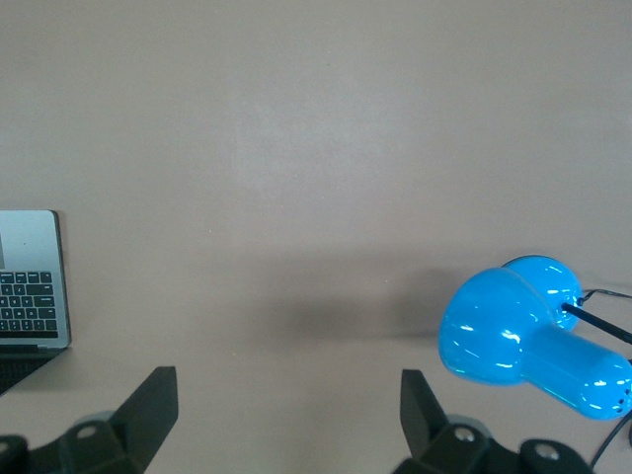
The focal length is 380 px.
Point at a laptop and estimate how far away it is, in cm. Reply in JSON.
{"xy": [34, 308], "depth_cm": 57.1}
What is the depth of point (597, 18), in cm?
50.9
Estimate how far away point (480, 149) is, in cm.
53.5
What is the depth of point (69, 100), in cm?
53.9
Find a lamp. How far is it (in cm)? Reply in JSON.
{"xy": [504, 336], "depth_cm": 32.7}
